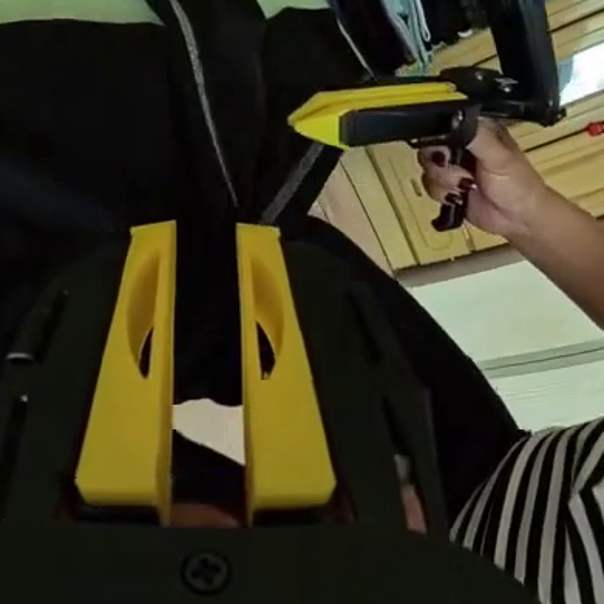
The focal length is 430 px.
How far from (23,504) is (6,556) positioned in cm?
1.2

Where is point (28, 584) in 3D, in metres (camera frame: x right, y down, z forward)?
(-0.033, 0.039, 0.043)

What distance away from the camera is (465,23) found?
2.405 feet

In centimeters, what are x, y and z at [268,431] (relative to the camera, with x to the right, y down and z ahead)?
(-0.5, 2.3, 7.5)

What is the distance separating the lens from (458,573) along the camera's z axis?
0.056m

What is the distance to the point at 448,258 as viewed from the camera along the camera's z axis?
205.2cm

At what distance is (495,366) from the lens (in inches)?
86.51

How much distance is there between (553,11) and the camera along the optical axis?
1.221m

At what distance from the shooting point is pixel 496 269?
1.873m

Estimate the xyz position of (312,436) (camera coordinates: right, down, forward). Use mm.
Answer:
(2, 24, 76)

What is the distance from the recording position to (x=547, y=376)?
2.052 m

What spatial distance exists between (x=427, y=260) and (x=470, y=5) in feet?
4.790

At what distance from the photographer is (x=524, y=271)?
1791mm

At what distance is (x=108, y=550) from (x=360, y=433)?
4.6cm

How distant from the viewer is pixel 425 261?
210.2cm
